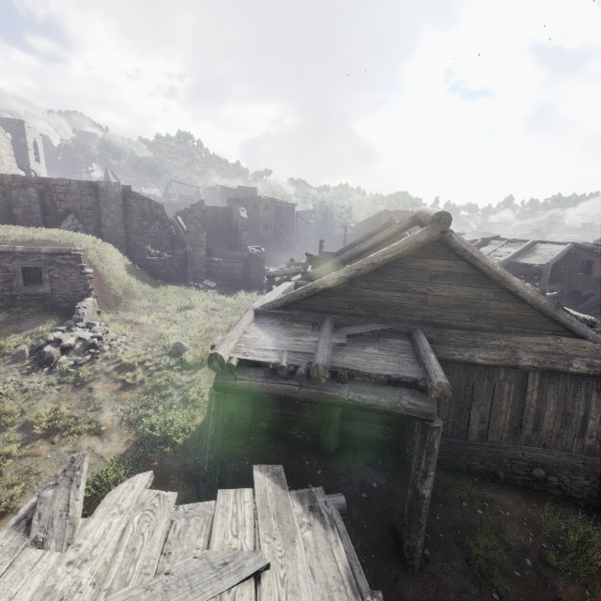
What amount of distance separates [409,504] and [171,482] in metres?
5.49

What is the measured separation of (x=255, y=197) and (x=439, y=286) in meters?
40.5

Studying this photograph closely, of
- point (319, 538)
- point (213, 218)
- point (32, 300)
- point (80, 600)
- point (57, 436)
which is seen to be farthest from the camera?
point (213, 218)

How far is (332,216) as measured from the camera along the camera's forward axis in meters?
60.8

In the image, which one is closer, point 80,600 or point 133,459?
point 80,600

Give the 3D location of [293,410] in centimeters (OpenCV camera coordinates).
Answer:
(-20, 316, 860)

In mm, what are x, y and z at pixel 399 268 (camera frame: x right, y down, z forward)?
(2452, -802, 7438)

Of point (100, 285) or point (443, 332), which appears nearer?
point (443, 332)

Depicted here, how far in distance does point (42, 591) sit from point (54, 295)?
46.1ft

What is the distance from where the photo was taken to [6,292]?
13.0 meters

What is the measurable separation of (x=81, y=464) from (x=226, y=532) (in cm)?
238

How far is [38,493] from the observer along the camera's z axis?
3.89 metres

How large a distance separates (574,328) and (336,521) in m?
7.13

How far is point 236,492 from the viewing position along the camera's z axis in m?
4.25

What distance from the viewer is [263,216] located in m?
44.2

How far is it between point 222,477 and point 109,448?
127 inches

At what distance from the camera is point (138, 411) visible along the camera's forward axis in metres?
9.06

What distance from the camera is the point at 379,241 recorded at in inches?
460

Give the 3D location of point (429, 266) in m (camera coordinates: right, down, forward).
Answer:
(3.13, -0.83, 7.29)

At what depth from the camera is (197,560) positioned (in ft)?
10.1

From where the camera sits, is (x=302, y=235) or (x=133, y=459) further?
(x=302, y=235)

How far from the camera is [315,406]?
843 cm

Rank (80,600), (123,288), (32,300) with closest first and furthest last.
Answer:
(80,600) → (32,300) → (123,288)
